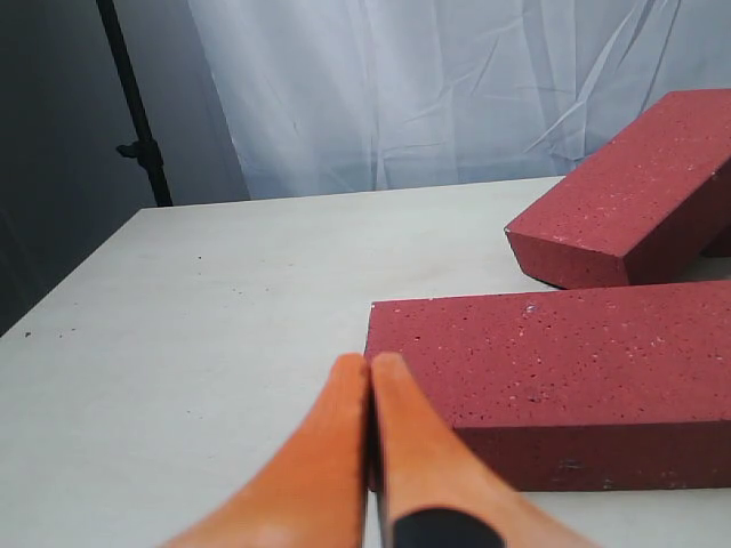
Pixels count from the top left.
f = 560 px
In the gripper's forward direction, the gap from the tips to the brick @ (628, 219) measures 29.3 cm.
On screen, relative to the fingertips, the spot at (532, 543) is lower.
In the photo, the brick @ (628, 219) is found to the right of the gripper.
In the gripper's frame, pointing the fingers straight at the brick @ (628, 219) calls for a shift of 19.1 cm to the right and 5.3 cm down.
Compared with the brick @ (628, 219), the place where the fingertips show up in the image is lower.
